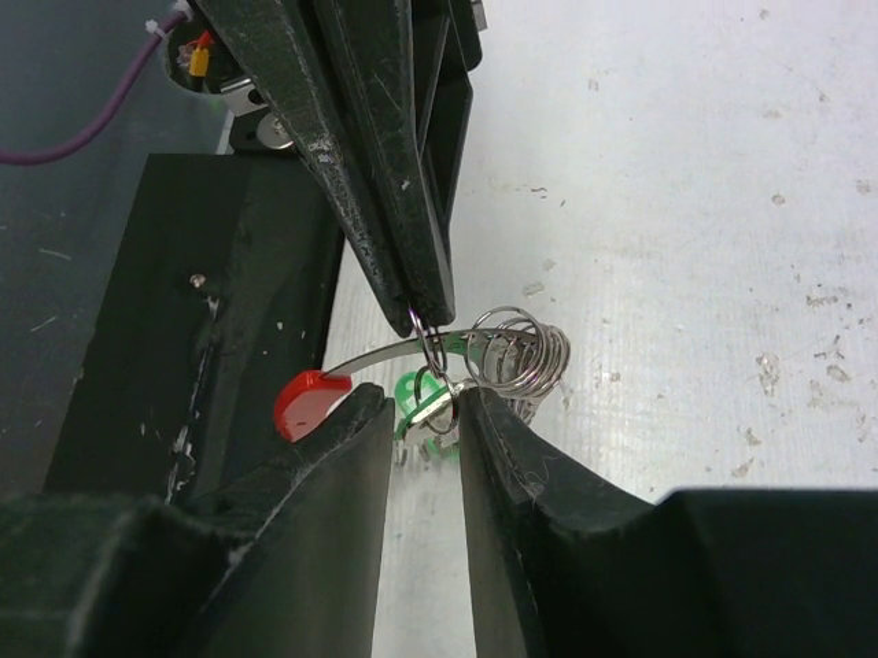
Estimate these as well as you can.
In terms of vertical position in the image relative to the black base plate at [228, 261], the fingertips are further down.
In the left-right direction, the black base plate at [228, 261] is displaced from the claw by 11.6 cm left.
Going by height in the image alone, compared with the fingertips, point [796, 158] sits higher.
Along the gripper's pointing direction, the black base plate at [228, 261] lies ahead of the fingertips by 16.9 cm.
